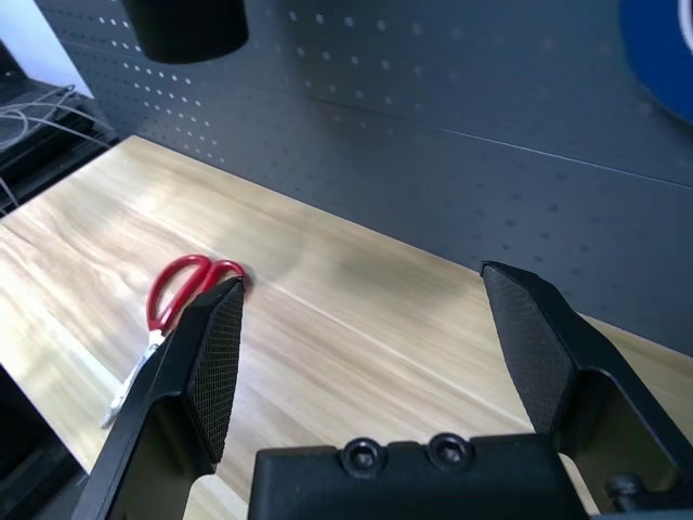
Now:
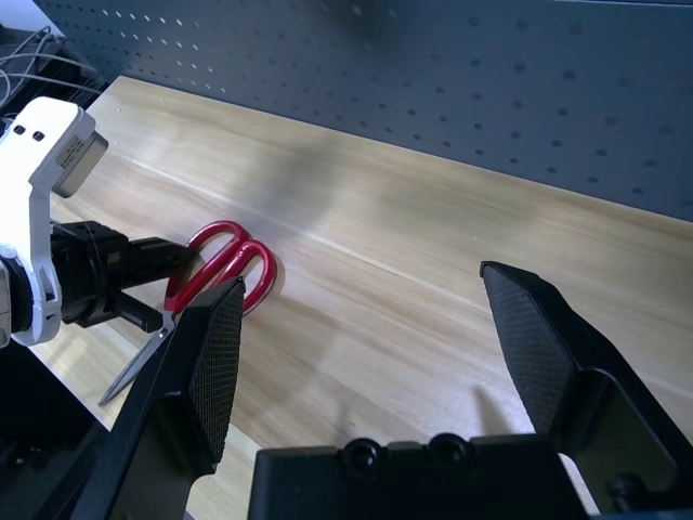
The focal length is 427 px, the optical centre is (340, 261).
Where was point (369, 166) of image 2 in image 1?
[334, 237]
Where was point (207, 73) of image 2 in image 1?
[211, 144]
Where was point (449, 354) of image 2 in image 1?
[378, 395]
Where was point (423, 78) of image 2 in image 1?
[382, 174]
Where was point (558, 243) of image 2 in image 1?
[475, 315]
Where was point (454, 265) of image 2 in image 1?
[391, 324]
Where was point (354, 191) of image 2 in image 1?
[318, 255]
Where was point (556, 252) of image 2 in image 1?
[473, 323]
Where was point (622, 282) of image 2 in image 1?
hidden
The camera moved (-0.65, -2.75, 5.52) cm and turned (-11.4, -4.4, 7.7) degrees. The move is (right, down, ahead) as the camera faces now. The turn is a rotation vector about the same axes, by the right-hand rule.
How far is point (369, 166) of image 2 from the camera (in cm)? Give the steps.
In image 1: (334, 237)
Lens distortion: small
Corrected for the turn = (334, 237) rotated by (11.4, 4.4, -7.7) degrees = (358, 149)
Parallax in y = 149 - 166 = -17 px
Pixels from centre = 149 - 261 = -112 px
Depth = (focal length * move down - pixels from centre * move ahead) / parallax = (427 * (-2.75) - (-112) * 5.52) / (-17) = (-1174.25 - (-618.24)) / (-17) = -556.01 / (-17) = 32.7 cm
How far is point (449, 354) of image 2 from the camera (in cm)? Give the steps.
In image 1: (378, 395)
Lens distortion: small
Corrected for the turn = (378, 395) rotated by (11.4, 4.4, -7.7) degrees = (421, 299)
Parallax in y = 299 - 354 = -55 px
Pixels from centre = 299 - 261 = 38 px
Depth = (focal length * move down - pixels from centre * move ahead) / parallax = (427 * (-2.75) - 38 * 5.52) / (-55) = (-1174.25 - 209.76) / (-55) = -1384.01 / (-55) = 25.2 cm
